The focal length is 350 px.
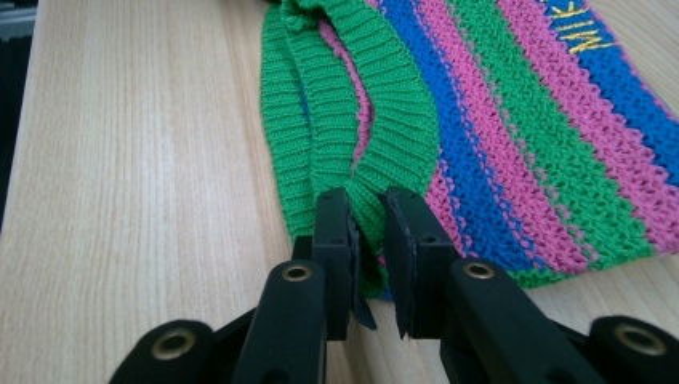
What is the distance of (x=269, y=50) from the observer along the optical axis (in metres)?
0.153

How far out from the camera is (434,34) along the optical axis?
156mm

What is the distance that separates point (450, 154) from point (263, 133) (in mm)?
68

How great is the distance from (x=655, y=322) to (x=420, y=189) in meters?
0.087

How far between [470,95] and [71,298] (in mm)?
153

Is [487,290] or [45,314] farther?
[45,314]

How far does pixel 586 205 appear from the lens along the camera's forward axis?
10.0 centimetres

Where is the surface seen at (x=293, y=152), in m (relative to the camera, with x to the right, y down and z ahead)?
(-0.015, -0.013, 0.114)

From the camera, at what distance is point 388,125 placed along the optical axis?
0.114m

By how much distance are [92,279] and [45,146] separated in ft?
0.197

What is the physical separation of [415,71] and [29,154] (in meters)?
0.149

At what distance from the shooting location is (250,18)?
0.546ft

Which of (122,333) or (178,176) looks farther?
(178,176)

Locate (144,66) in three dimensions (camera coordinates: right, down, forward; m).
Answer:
(-0.085, -0.055, 0.151)

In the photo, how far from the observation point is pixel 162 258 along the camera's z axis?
11.3cm

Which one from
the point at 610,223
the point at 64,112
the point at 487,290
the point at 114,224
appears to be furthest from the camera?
the point at 64,112

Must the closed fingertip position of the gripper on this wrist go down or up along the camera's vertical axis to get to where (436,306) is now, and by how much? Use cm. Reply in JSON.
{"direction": "down", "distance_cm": 1.8}

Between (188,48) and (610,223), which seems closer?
(610,223)

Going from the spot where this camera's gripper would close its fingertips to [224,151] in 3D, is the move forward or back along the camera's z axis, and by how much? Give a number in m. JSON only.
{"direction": "forward", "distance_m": 0.020}

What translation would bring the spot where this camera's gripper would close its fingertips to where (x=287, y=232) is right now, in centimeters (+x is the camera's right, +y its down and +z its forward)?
(-2.6, 0.7, 0.1)

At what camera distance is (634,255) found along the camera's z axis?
11.2cm

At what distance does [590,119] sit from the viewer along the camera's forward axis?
0.124 m

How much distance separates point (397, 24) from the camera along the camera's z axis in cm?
16.0

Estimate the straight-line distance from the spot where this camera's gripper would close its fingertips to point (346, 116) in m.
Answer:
0.035

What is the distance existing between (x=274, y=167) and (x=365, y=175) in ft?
0.107

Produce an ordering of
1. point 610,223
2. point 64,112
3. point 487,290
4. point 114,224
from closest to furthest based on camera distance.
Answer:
point 487,290 < point 610,223 < point 114,224 < point 64,112

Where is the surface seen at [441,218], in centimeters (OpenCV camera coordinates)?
(2.9, 0.8, 10.0)
